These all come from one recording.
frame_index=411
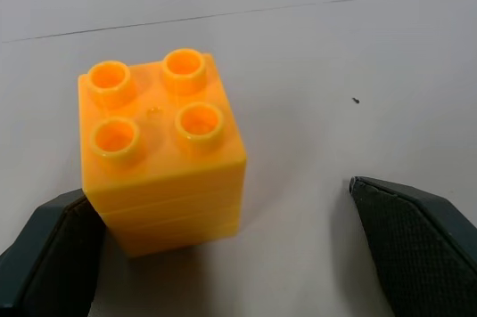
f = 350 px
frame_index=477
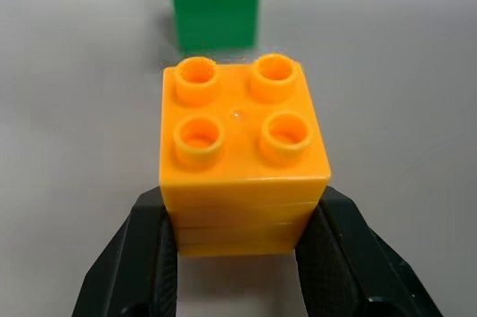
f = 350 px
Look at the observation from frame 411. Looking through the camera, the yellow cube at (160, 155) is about 0.069 m away.
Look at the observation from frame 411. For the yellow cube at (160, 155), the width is 0.031 m.
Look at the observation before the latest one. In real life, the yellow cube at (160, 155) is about 0.047 m long.
